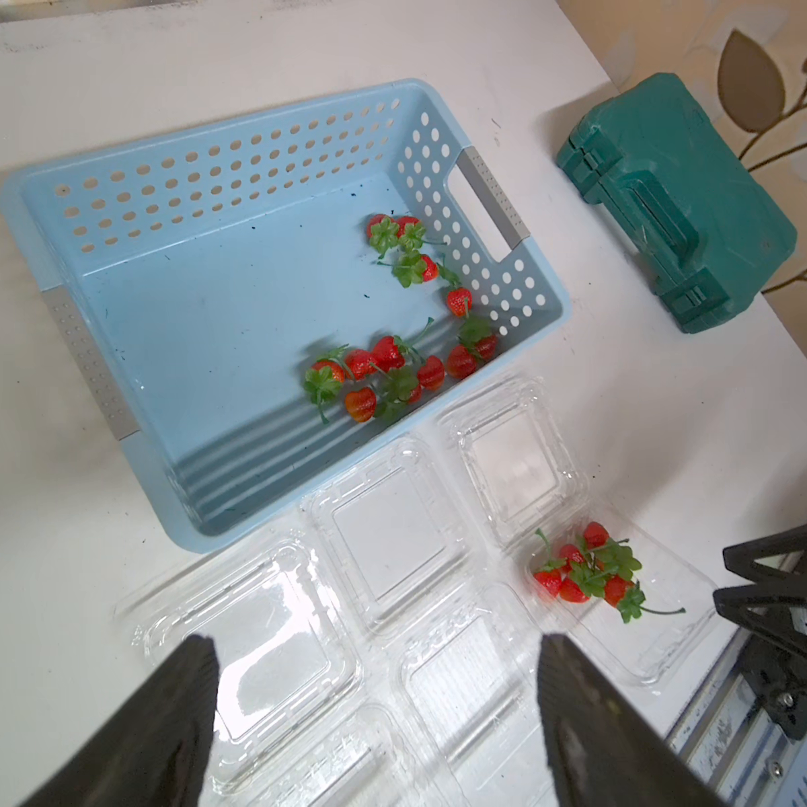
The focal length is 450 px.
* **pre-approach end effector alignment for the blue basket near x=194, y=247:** left 13.7 cm, up 3.1 cm
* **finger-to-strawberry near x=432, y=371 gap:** 26.7 cm
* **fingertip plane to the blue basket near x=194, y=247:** 28.5 cm
